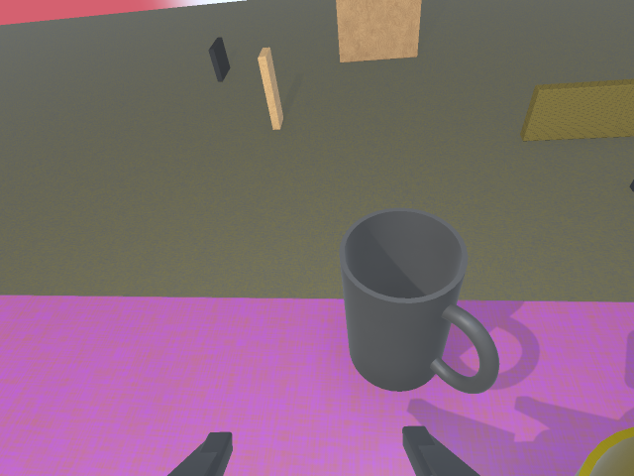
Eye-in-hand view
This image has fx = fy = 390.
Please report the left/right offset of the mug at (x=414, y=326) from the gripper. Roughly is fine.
Right: 5 cm.
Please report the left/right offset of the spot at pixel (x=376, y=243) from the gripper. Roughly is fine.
Right: 4 cm.
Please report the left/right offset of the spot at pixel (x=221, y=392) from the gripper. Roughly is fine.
Left: 7 cm.
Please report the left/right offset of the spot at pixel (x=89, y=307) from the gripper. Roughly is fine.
Left: 21 cm.
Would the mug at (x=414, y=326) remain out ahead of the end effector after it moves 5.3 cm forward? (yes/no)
Yes.
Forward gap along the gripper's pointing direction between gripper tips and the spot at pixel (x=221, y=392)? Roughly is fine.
15 cm.
